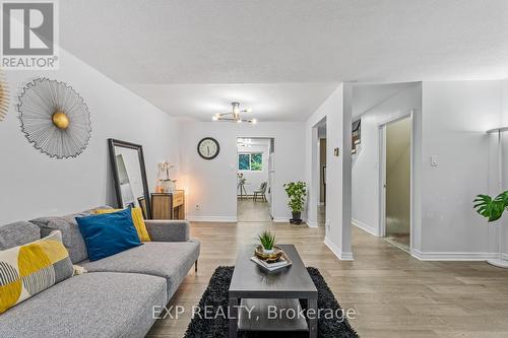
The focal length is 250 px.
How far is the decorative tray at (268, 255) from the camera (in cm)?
201.5
